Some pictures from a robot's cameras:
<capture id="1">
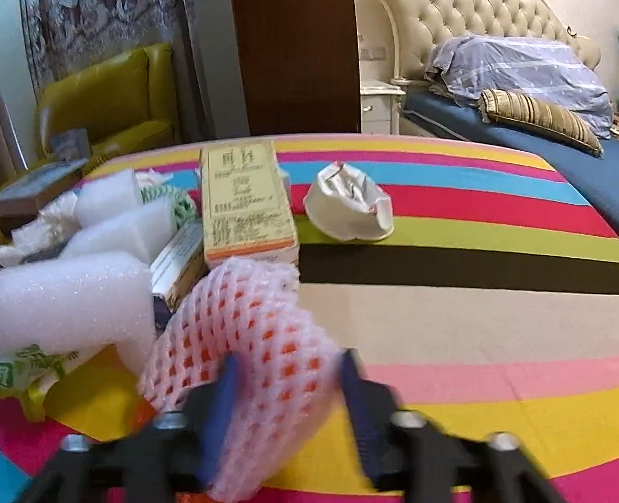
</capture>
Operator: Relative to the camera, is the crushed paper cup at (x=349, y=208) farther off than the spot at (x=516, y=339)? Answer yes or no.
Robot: yes
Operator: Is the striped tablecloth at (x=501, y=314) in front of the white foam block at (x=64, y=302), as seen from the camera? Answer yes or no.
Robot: no
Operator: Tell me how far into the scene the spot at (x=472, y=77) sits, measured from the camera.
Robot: roughly 127.4 cm
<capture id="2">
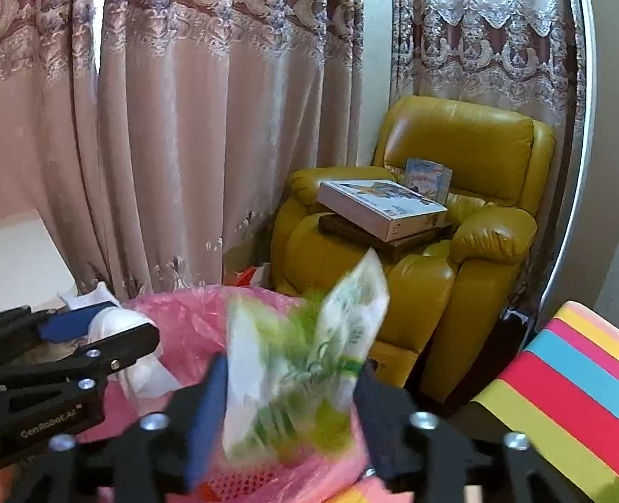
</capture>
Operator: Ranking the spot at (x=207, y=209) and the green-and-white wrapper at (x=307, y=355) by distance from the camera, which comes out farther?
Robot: the spot at (x=207, y=209)
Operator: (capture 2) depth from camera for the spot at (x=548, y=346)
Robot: roughly 28.6 cm
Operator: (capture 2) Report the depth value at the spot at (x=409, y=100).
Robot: roughly 149.9 cm
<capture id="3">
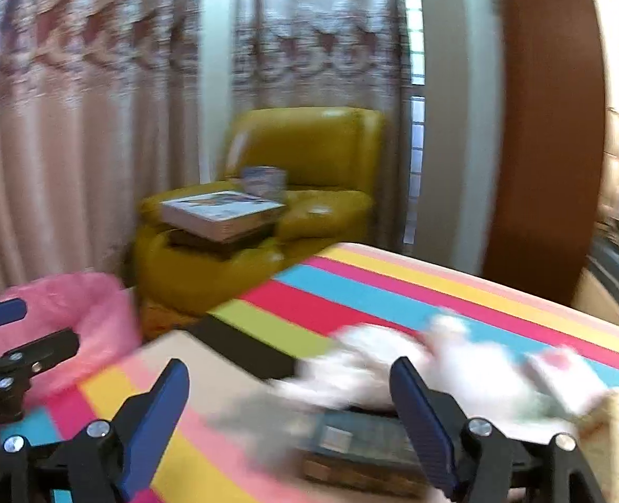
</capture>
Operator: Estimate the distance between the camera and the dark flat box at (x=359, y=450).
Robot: roughly 16.2 cm
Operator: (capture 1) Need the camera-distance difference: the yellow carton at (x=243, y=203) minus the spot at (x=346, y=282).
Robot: roughly -2.9 cm
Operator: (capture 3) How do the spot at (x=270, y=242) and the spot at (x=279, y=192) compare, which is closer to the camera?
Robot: the spot at (x=270, y=242)
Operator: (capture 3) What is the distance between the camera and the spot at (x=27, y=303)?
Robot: roughly 33.9 cm
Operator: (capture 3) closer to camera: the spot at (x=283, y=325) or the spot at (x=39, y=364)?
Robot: the spot at (x=39, y=364)
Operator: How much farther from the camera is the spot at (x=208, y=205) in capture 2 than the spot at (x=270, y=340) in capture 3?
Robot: 75.4 cm
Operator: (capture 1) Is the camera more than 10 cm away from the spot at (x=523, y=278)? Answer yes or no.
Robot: yes
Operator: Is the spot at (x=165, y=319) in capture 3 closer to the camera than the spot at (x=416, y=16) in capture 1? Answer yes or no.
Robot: yes
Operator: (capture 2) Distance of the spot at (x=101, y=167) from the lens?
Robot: roughly 72.4 cm
